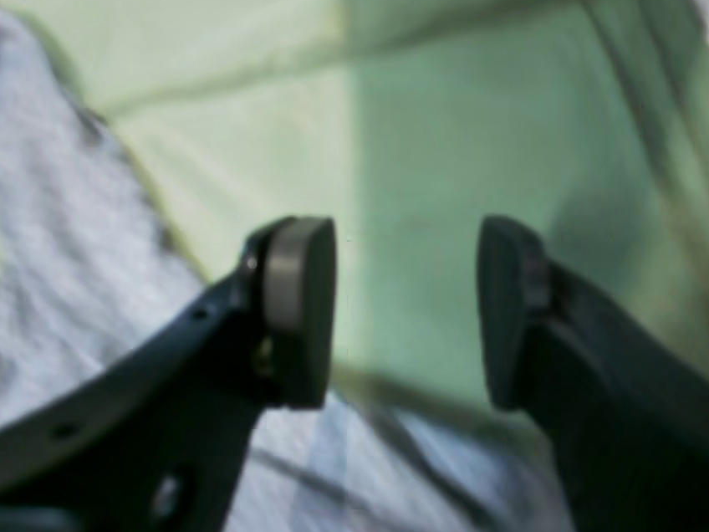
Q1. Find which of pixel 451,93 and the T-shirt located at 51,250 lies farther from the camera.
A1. Farther: the T-shirt located at 51,250

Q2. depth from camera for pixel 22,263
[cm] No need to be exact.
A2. It's roughly 28 cm from the lens.

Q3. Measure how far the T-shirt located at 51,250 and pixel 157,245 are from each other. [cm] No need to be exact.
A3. I get 7 cm.

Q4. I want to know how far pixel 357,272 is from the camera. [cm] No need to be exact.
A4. Approximately 20 cm.

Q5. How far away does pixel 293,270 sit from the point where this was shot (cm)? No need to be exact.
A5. The depth is 9 cm.

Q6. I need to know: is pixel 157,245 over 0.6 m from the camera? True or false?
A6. false

